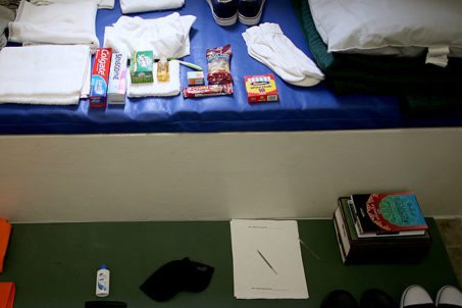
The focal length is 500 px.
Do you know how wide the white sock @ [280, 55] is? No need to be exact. approximately 0.1 metres
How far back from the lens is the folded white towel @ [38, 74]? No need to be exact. approximately 1.4 metres
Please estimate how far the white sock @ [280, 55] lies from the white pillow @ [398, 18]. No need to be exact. approximately 0.3 metres
